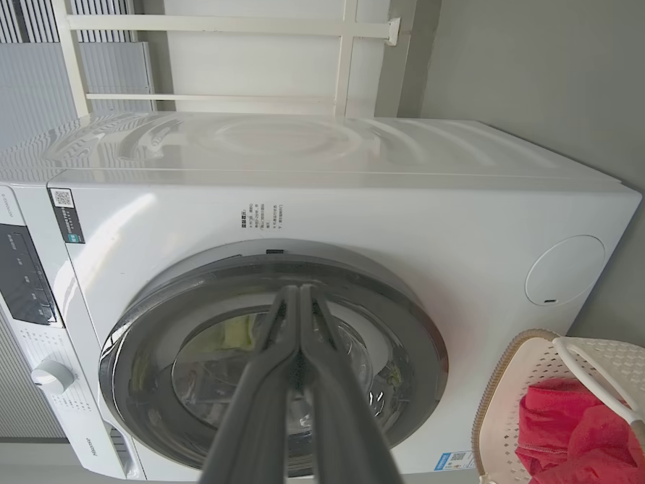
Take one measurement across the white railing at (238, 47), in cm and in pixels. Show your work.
Physical size ≈ 71.8 cm
Opposite edges: (61, 47), (352, 47)
Size in pixels = 352 − 61 = 291 px
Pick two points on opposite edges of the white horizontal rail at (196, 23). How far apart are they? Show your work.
Physical size ≈ 80.5 cm
Opposite edges: (66, 19), (396, 30)
Size in pixels = √((396 − 66)² + (30 − 19)²) = 330 px
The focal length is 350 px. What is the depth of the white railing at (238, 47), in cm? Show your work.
Distance = focal length × physical size ÷ size in pixels = 350 × 71.8 ÷ 291 = 86.4 cm
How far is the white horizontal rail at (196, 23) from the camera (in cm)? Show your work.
Distance = focal length × physical size ÷ size in pixels = 350 × 80.5 ÷ 330 = 85.4 cm
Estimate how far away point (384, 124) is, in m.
0.599
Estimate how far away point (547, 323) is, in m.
0.464
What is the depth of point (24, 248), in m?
0.393
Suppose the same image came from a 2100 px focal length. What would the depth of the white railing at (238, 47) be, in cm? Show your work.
Distance = focal length × physical size ÷ size in pixels = 2100 × 71.8 ÷ 291 = 518.1 cm
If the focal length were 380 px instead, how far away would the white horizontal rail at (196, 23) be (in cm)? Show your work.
Distance = focal length × physical size ÷ size in pixels = 380 × 80.5 ÷ 330 = 92.7 cm
